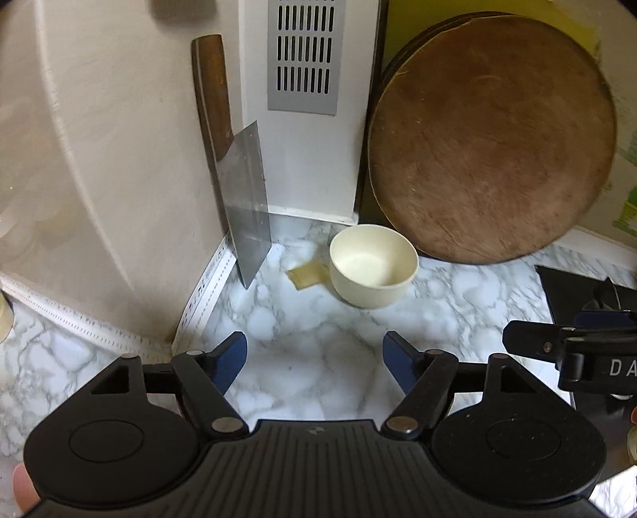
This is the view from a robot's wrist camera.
Can you tell me which is farther away, the surface at (455, 221) or the surface at (526, 341)?
=> surface at (455, 221)
From the camera's point of view, is the surface at (258, 396) or the surface at (229, 413) farther away?
=> surface at (258, 396)
The surface at (500, 235) is how far from the camera (metres)? A rough figure will do. Digits only.
=> 0.38
The surface at (507, 159) vs the surface at (428, 39), which is nearer the lens?
=> surface at (428, 39)
Measure how far the surface at (229, 413) and the surface at (507, 159) are from each other. Report lengths in metres. A rough figure will do. Digits only.
=> 0.38
How much is the distance from the surface at (428, 39) to the surface at (455, 221) (metres)? A rough figure will do. Digits only.
=> 0.24
